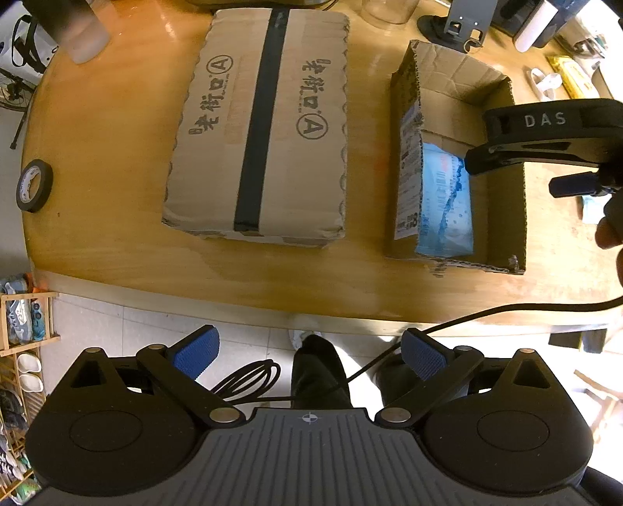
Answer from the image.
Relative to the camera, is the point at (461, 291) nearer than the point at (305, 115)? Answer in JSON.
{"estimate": false}
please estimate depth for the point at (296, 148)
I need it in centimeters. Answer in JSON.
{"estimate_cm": 19.3}
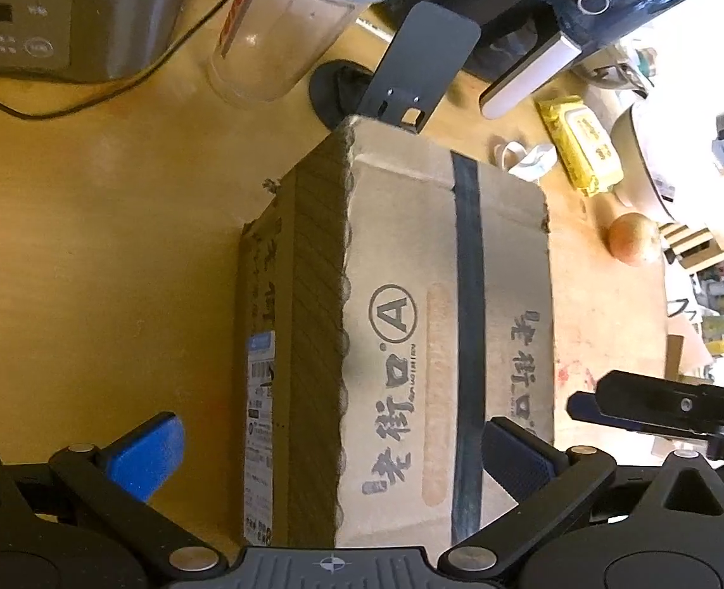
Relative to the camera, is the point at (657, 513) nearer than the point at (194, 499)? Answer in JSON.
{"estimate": true}
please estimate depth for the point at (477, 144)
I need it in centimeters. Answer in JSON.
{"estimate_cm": 48.3}
